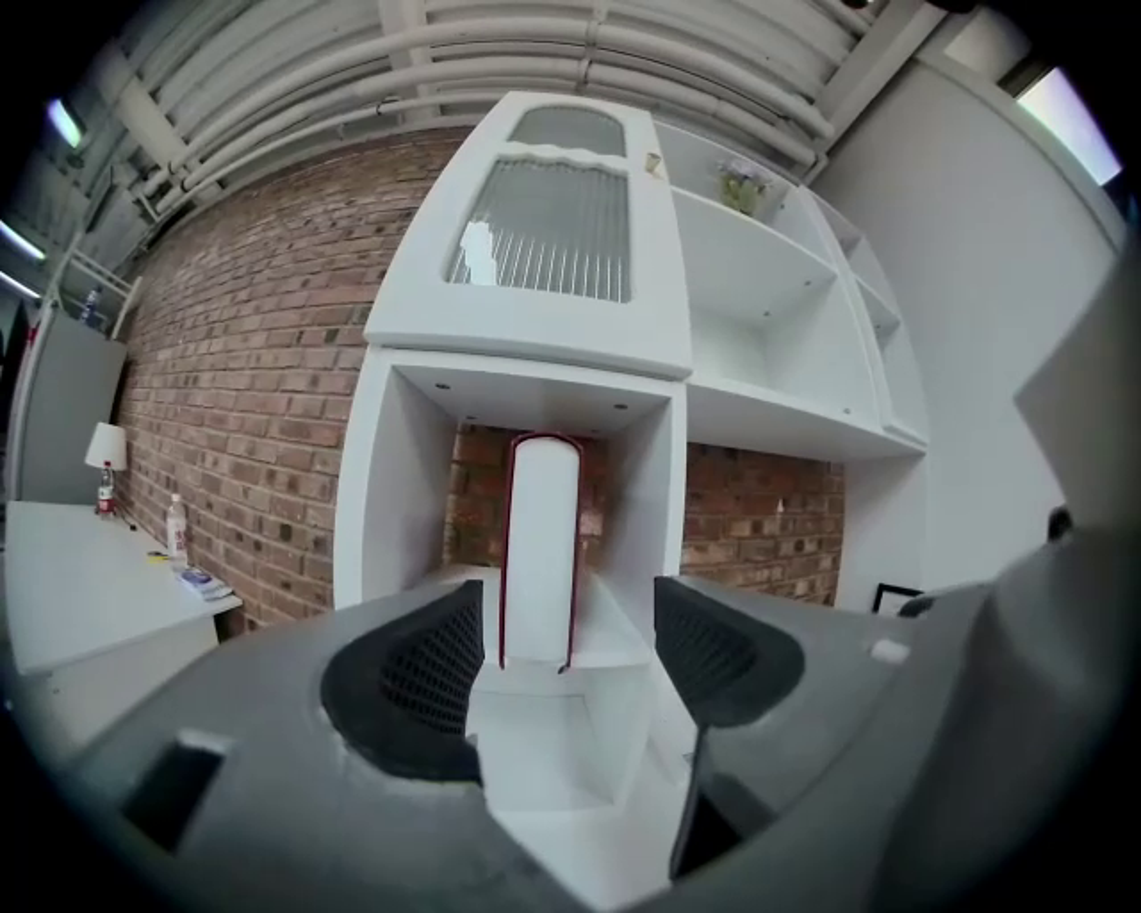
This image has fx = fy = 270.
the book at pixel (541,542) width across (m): 0.05
